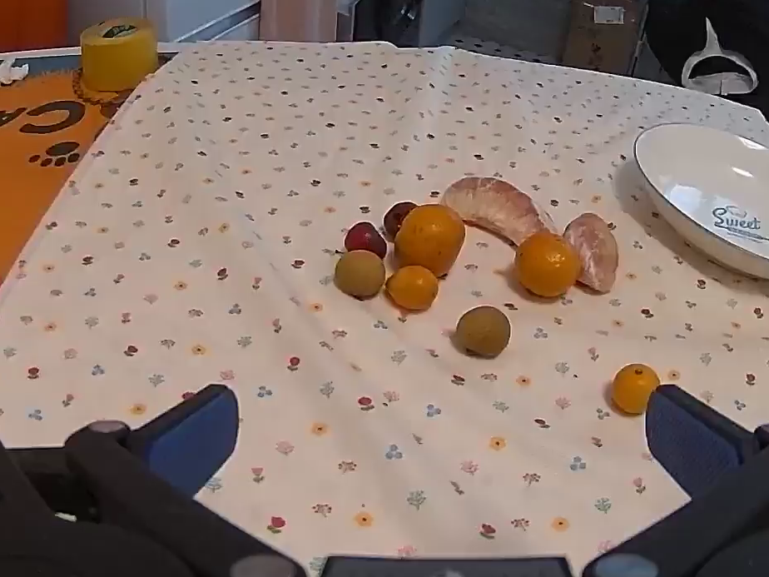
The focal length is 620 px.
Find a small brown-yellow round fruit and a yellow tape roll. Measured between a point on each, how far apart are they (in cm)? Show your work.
Small brown-yellow round fruit: at (481, 331), depth ≈ 31.7 cm
Yellow tape roll: at (120, 53), depth ≈ 50.6 cm
Difference across the image ≈ 39.4 cm
Depth difference = 50.6 - 31.7 = 18.9 cm
Total distance = sqrt(difference across the image^2 + depth difference^2) = sqrt(39.4^2 + 18.9^2) = 43.7 cm
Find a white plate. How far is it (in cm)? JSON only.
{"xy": [763, 215], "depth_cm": 48.7}
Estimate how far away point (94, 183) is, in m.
0.386
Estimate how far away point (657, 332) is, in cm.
35.6
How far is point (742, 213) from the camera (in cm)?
48.2
